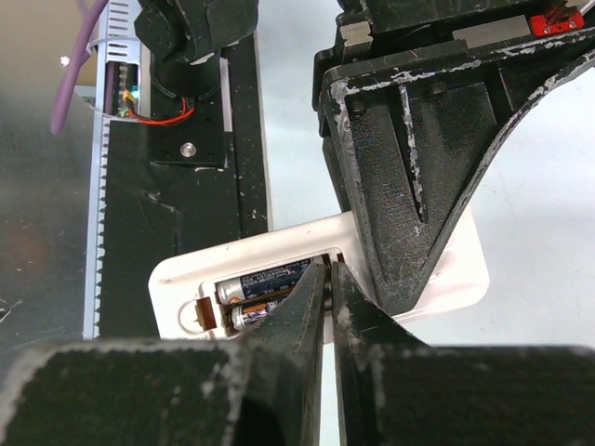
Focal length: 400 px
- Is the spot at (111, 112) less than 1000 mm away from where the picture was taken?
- yes
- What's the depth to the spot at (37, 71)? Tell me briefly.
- Around 395 mm.
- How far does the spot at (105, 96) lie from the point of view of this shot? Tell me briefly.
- I'd say 404 mm.
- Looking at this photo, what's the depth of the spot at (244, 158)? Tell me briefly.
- Depth: 424 mm.
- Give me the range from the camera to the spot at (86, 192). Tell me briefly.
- 366 mm or so.
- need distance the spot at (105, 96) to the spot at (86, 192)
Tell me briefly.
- They're about 104 mm apart.
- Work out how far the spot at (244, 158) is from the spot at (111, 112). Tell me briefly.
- roughly 133 mm
